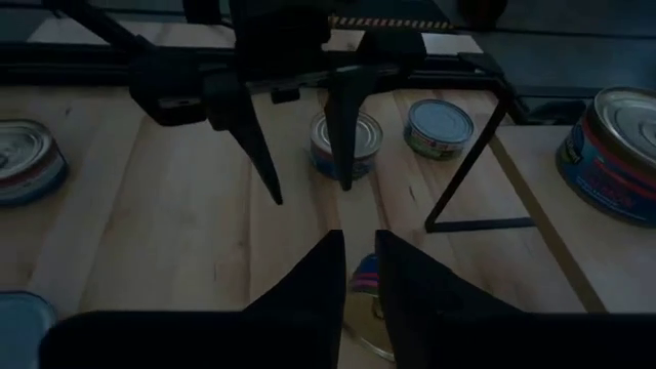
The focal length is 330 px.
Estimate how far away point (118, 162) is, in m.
0.37
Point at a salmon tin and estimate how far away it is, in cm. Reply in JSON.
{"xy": [365, 327], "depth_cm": 26.2}
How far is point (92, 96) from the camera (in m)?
0.43
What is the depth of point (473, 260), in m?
0.34
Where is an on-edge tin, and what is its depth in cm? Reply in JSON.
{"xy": [33, 163], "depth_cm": 30.8}
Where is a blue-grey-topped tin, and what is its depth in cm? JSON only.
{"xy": [28, 318], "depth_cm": 23.5}
